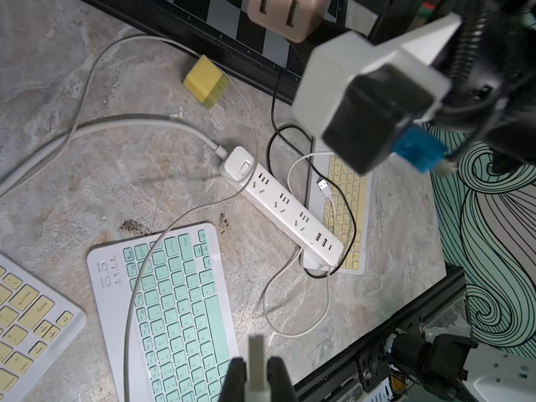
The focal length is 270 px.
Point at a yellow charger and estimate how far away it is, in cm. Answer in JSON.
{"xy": [206, 82], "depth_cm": 32.8}
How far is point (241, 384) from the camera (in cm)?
7.8
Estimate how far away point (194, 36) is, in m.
0.322
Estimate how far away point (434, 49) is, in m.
0.127
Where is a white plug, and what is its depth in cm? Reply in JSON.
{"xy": [267, 193], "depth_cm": 36.2}
